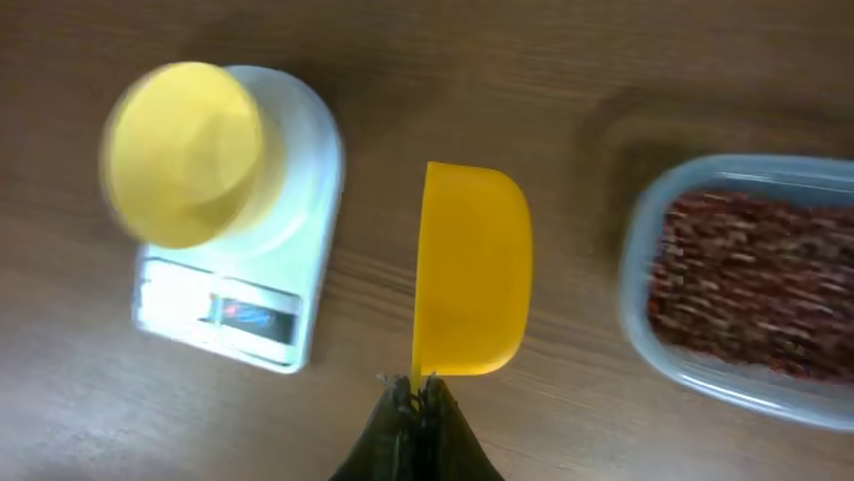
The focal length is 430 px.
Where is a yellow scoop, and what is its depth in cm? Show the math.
Location: (473, 289)
Endpoints: (468, 374), (481, 168)
Apparent span = sqrt((481 - 468)^2 + (374 - 168)^2) = 206 px
Physical span: about 5.0 cm
Distance from the camera = focal length * physical span / apparent span = 430 * 5.0 / 206 = 10.4 cm
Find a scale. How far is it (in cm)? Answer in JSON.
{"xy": [227, 293], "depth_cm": 33.2}
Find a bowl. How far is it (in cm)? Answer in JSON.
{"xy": [805, 181], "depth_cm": 20.7}
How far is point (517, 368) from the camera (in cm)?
29.8
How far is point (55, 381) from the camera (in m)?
0.393
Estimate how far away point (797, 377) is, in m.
0.225
